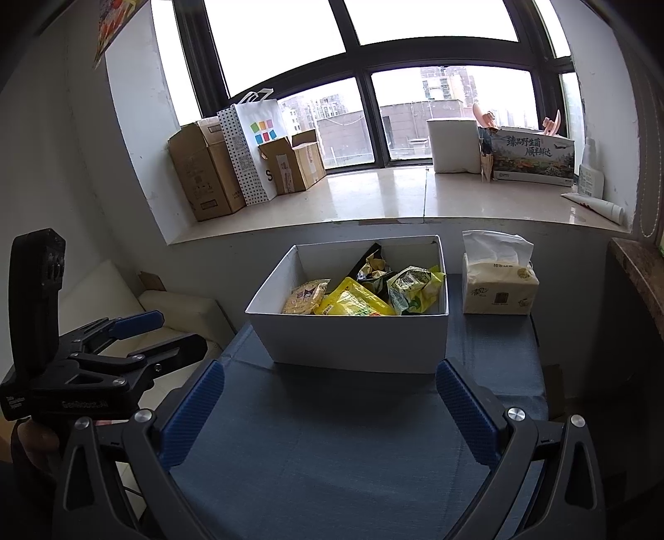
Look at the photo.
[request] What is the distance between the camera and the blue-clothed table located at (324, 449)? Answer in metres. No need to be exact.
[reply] 0.29m
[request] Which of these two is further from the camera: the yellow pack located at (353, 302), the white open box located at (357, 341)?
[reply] the yellow pack
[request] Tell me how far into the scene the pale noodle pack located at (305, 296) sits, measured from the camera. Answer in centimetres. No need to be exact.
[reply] 45cm
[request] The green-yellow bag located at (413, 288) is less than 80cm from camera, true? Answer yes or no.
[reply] yes
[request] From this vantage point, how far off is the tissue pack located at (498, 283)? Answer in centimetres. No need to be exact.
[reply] 35cm
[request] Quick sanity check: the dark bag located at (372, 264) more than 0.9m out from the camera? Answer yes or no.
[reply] no
